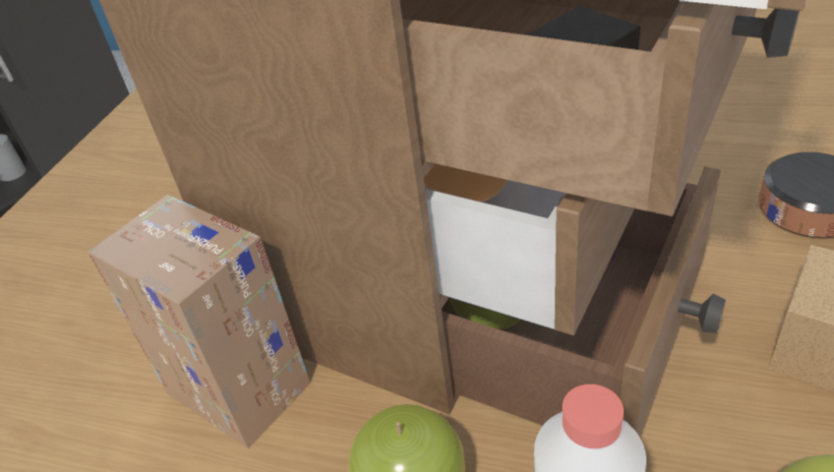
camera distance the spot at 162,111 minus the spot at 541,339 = -98 mm
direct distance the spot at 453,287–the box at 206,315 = 154 mm
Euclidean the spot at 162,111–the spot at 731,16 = 334 mm
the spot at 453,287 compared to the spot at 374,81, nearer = the spot at 374,81
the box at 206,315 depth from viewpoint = 453 mm
